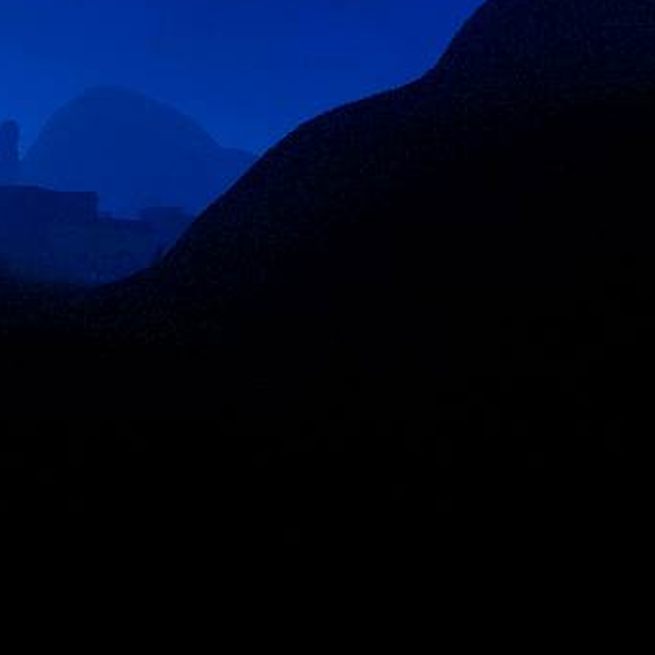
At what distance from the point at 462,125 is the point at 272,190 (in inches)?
377

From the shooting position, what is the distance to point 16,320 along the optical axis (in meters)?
16.3

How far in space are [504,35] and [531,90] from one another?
12430 millimetres

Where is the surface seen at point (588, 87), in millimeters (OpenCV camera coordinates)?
(9325, -8652, 22077)

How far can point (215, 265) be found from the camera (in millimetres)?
24021

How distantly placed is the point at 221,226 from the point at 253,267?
24.3 ft

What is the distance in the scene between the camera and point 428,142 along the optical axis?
20797 millimetres

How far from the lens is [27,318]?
56.3 ft

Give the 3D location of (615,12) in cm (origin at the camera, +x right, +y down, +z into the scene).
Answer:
(1435, -1577, 3044)

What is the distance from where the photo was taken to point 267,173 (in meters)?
28.9

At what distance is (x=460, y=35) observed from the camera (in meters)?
35.2

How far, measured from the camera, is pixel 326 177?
2450 centimetres

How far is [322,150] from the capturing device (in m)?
27.3

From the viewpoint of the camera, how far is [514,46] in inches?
1250

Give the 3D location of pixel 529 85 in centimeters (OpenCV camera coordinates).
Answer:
(808, -976, 2451)
